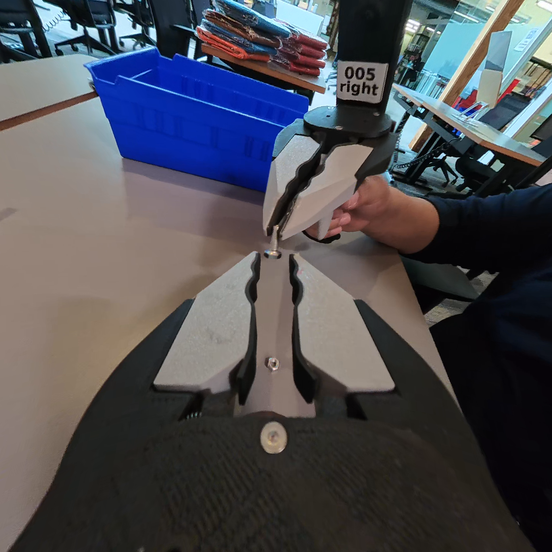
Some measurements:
### Who's closer to the camera, the bolt at (274, 240) or the spot at pixel (308, 358)?
the spot at pixel (308, 358)

### Who's closer to the camera, the spot at pixel (235, 131) or the table at (89, 254)?
the table at (89, 254)

### Who's closer to the camera, the spot at pixel (13, 433) or the spot at pixel (43, 7)?
the spot at pixel (13, 433)

### Who's closer to the camera, the spot at pixel (76, 10) or the spot at pixel (51, 308)?
the spot at pixel (51, 308)

### Where along the depth axis is the spot at pixel (98, 197), counting from the camera in inches? Round it.
11in

